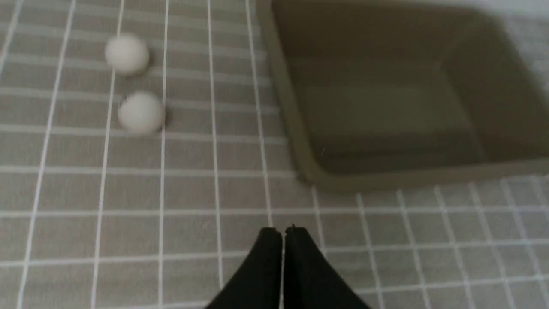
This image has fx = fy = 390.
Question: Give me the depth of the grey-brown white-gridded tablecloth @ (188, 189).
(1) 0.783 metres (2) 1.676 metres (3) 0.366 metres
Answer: 3

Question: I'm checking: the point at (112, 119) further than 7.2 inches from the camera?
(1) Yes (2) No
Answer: 1

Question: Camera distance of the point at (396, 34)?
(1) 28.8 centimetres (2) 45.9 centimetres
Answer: 2

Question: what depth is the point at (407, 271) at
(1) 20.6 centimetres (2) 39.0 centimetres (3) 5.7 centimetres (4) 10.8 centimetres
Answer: 2

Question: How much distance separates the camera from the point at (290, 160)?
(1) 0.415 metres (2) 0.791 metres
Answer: 1

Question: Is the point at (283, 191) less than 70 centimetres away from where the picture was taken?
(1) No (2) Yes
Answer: 2

